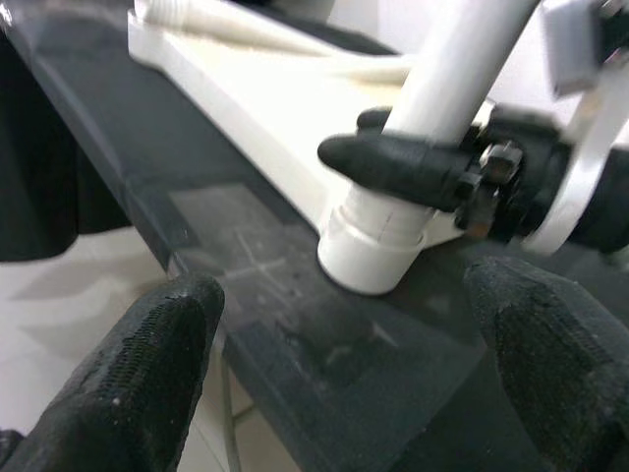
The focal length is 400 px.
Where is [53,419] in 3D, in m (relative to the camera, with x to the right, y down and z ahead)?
(-0.038, 0.025, 0.055)

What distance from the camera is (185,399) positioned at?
0.07 m

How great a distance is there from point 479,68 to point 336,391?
5.89 inches

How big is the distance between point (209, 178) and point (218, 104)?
0.09 m

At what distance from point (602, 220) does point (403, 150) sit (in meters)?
0.08

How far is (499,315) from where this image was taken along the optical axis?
8.3 cm

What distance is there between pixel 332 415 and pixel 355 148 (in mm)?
113

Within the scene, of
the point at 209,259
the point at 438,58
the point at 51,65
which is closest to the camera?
the point at 438,58

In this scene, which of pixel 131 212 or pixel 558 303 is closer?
pixel 558 303

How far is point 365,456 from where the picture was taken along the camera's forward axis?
15.9 cm

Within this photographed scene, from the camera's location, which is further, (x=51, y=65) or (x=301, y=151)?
(x=51, y=65)

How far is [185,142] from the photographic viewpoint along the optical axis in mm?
311

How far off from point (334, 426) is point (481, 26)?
0.17 metres

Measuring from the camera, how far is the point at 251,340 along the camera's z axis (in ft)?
0.61

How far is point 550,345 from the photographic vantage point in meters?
0.07

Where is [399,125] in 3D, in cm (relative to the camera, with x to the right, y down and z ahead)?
(3.5, -5.1, 18.3)

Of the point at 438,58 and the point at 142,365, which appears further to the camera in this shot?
the point at 438,58

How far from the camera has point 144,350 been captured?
2.63 inches

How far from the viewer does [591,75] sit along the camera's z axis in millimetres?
142

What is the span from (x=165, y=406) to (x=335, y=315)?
15.2 centimetres

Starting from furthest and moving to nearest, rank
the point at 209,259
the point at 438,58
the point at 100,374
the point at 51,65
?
1. the point at 51,65
2. the point at 209,259
3. the point at 438,58
4. the point at 100,374

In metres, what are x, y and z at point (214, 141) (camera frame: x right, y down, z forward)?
(-0.088, -0.078, 0.327)

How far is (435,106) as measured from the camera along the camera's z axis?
0.560 feet
